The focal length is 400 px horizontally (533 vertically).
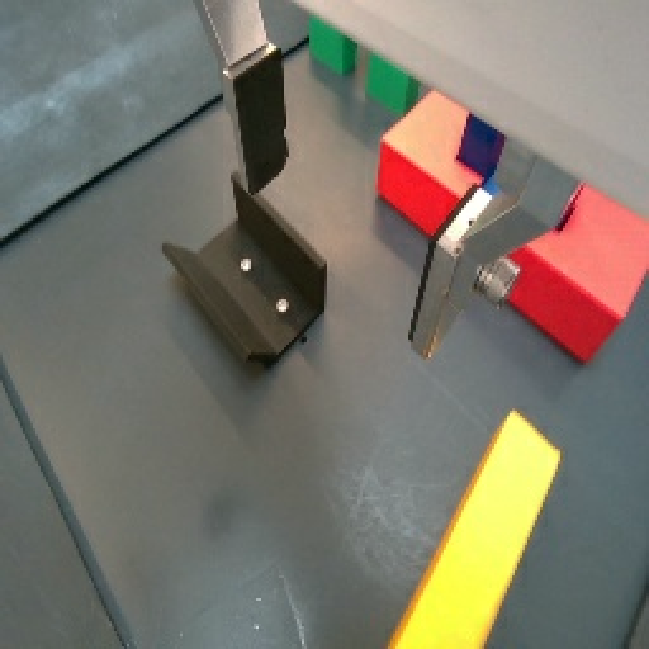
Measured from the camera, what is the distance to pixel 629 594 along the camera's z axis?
26.2cm

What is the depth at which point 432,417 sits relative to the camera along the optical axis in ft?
1.04

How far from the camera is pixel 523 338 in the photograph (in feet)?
1.14

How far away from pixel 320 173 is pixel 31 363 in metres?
0.31

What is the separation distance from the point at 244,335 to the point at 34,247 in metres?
0.25

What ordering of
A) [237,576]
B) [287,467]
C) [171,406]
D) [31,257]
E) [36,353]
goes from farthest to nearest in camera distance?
[31,257], [36,353], [171,406], [287,467], [237,576]

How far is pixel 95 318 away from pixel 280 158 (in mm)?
270

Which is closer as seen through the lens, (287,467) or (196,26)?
(287,467)

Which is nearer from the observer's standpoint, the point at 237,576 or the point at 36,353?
the point at 237,576

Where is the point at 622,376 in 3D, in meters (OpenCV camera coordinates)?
(0.258, 0.033, 0.331)

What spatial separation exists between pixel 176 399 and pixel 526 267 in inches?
11.92

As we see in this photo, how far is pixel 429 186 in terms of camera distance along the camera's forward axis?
36.5cm

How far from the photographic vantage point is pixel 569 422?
0.31m

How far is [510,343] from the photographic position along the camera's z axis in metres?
0.34

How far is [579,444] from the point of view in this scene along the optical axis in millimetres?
306

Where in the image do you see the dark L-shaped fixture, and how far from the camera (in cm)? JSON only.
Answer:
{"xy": [254, 285], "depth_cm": 36.7}

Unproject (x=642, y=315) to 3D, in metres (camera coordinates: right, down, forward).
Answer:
(0.297, -0.006, 0.357)

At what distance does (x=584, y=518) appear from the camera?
0.926 feet
